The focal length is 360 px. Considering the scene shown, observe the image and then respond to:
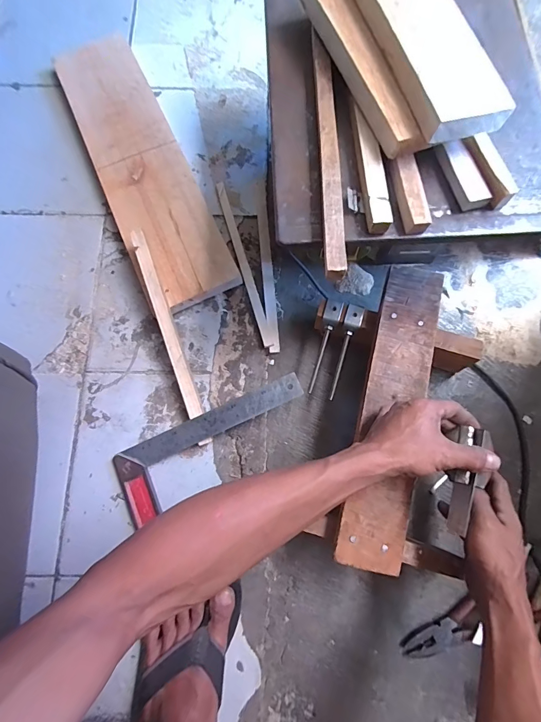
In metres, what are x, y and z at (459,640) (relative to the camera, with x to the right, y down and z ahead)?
(0.258, 0.382, 0.490)

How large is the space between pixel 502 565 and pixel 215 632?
0.357 metres

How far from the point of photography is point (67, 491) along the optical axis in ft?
1.779

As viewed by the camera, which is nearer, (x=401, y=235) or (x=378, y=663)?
(x=401, y=235)

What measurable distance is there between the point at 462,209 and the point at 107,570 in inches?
18.97

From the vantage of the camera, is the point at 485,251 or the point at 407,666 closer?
the point at 407,666

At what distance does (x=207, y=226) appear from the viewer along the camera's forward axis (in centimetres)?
61.8

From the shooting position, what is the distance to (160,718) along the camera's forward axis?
42.8cm

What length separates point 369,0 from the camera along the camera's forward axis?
0.391 m

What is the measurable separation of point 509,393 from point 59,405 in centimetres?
73.0

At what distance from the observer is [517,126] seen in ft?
1.409

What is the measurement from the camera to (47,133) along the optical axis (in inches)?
27.42

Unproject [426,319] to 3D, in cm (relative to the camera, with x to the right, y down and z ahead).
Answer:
(22.0, -5.9, 50.7)

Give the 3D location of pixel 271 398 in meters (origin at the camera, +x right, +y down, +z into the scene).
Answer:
(0.001, 0.056, 0.538)

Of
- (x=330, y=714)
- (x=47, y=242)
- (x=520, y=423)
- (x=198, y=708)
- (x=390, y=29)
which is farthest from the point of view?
(x=47, y=242)

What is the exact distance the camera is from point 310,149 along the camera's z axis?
0.428m

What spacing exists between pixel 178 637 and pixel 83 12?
123.1cm

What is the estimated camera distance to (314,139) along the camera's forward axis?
0.428 metres

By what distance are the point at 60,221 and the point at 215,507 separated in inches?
24.48

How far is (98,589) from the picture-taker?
9.77 inches

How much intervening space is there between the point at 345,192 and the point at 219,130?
1.477 feet

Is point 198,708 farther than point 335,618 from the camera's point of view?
No

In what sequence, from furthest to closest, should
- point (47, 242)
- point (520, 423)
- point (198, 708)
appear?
point (47, 242)
point (520, 423)
point (198, 708)
